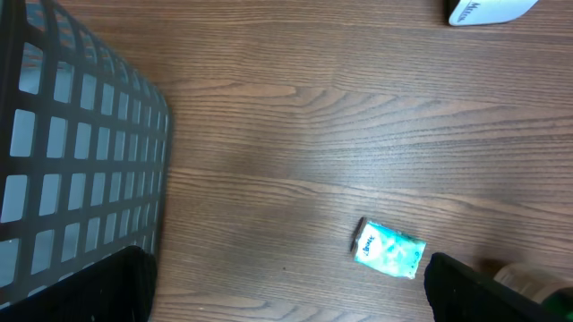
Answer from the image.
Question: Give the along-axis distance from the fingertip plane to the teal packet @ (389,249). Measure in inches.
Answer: Around 7.6 in forward.

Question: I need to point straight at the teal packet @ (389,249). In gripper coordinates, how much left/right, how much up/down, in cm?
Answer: It's 11.9 cm to the right and 17.1 cm down.

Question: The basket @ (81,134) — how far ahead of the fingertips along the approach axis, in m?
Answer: I'd say 0.124 m.

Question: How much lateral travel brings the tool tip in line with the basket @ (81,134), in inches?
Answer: Roughly 5.8 in to the left.

